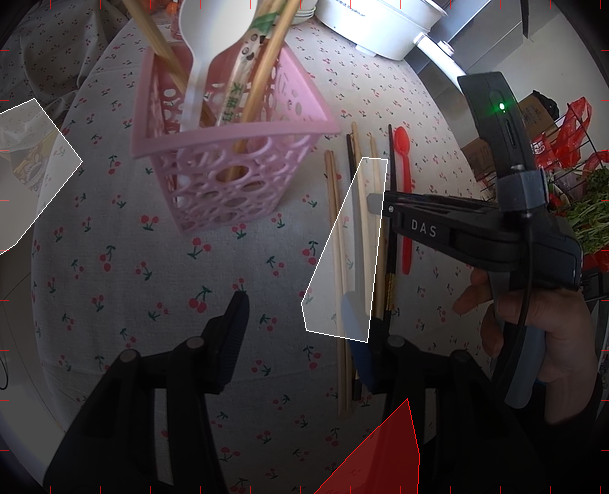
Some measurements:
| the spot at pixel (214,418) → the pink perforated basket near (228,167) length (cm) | 15.5 |
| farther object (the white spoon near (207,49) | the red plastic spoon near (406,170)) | red plastic spoon |
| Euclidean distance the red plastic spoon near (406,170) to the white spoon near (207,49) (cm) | 23.1 |
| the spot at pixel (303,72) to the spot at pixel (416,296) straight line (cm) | 20.5 |
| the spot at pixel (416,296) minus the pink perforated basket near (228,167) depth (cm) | 10.6 |
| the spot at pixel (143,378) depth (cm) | 6.0 |
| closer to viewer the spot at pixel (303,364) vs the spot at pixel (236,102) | spot at pixel (236,102) |
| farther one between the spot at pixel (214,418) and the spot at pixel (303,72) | spot at pixel (214,418) |
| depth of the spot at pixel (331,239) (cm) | 18.4 |
